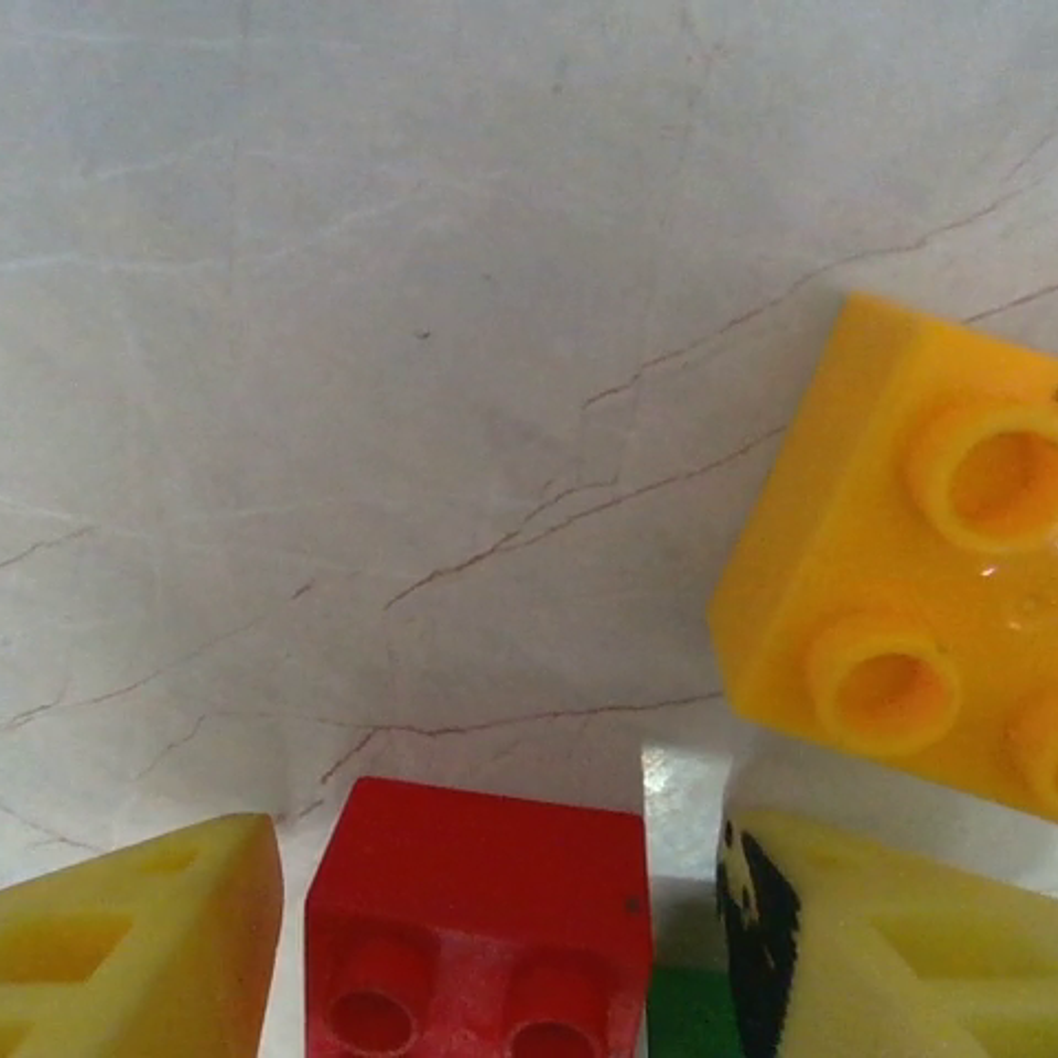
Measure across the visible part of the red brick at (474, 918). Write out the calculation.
True span ≈ 3.1 cm
Opposite edges: (307, 918), (649, 918)
Apparent span = 649 - 307 = 342 px
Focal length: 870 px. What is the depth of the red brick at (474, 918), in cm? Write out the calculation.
Distance = focal length × true span / apparent span = 870 × 3.1 / 342 = 7.9 cm
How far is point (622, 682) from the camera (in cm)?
8.7
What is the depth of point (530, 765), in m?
0.092
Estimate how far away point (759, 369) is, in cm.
7.4
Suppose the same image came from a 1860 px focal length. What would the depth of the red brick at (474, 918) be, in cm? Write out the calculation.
Distance = focal length × true span / apparent span = 1860 × 3.1 / 342 = 16.9 cm
